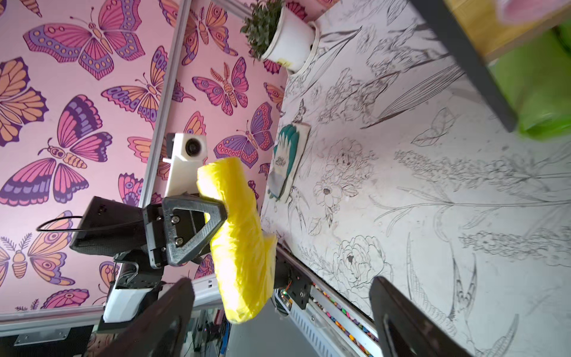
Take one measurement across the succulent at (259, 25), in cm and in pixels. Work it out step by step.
Physical size ≈ 9.7 cm
Endpoints: (245, 19), (275, 32)
Apparent size = √((275 − 245)² + (32 − 19)²) = 33 px
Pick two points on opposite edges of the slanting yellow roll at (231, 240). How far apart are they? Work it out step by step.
Physical size ≈ 5.2 cm
Endpoints: (210, 245), (263, 234)
Apparent size = √((263 − 210)² + (245 − 234)²) = 54 px
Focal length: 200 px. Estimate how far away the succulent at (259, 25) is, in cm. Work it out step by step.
Distance from the camera = focal length × physical size / apparent size = 200 × 9.7 / 33 = 58.8 cm
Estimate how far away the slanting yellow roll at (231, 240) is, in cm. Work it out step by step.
Distance from the camera = focal length × physical size / apparent size = 200 × 5.2 / 54 = 19.3 cm
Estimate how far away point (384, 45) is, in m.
0.43
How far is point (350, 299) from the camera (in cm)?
39.5
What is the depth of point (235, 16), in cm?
73.9
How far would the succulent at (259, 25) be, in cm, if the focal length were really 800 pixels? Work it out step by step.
Distance from the camera = focal length × physical size / apparent size = 800 × 9.7 / 33 = 235.2 cm
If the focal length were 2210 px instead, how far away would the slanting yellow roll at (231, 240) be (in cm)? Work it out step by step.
Distance from the camera = focal length × physical size / apparent size = 2210 × 5.2 / 54 = 212.8 cm
